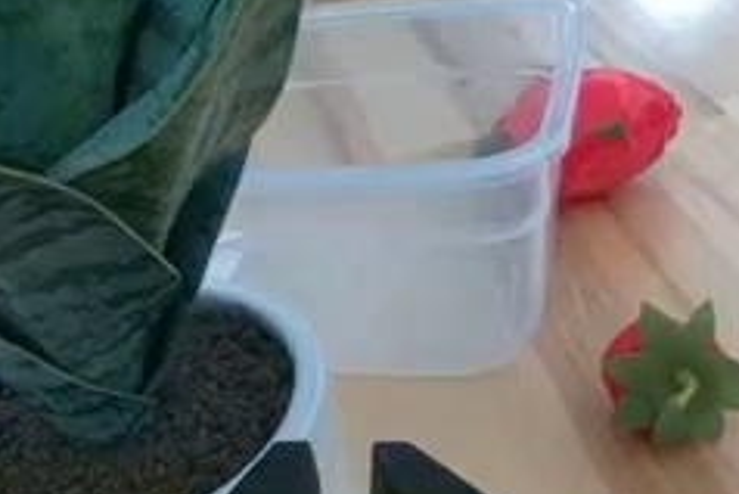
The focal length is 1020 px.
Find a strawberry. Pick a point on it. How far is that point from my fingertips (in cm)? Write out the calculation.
Where the fingertips would meet: at (357, 479), depth ≈ 10.9 cm
Strawberry: at (690, 374), depth ≈ 26.9 cm
Forward = object depth - fingertip depth = 26.9 - 10.9 = 16.0 cm
Right of the fingertips ≈ 10.5 cm
Down from the fingertips ≈ -0.1 cm
Total distance = √(forward² + right² + down²) = √(16.0² + 10.5² + (-0.1)²) = 19.1 cm
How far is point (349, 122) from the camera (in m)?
0.404
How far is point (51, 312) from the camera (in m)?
0.184
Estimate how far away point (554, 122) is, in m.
0.281
